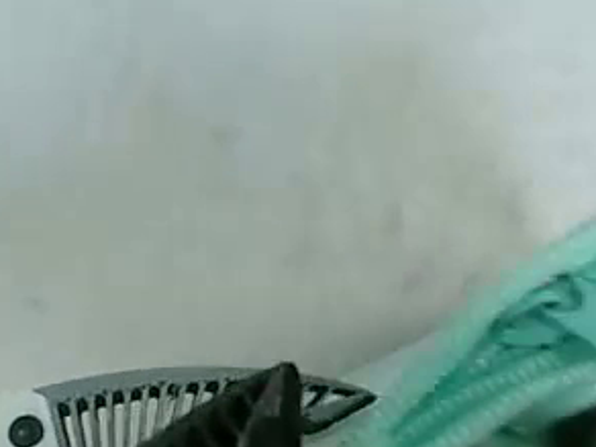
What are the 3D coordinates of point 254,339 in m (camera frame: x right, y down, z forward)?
(-0.016, 0.041, 0.327)

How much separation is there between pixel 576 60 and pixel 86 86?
7.30 inches

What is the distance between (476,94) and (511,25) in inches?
1.16

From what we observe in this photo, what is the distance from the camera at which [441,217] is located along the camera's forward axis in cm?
32.5

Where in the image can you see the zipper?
[501, 374]

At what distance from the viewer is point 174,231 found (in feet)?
1.13

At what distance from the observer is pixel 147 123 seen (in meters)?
0.36

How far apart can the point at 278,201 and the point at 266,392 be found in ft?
0.69

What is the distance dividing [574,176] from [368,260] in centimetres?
7.9

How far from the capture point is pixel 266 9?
35.8cm

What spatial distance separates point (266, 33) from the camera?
14.00 inches

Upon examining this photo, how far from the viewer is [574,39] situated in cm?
33.2

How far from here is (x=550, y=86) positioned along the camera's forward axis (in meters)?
0.33

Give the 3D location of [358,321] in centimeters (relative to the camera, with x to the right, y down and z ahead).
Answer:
(2.1, 3.5, 32.2)

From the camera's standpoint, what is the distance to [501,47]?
0.34 metres
